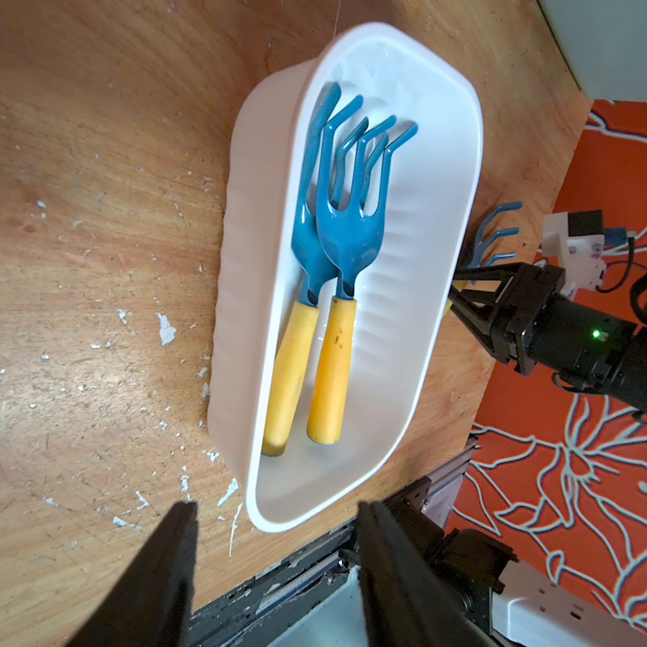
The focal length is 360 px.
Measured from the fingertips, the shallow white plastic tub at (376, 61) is 179 mm away.
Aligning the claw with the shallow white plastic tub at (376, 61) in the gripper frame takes 48 mm to the right and 109 mm up.
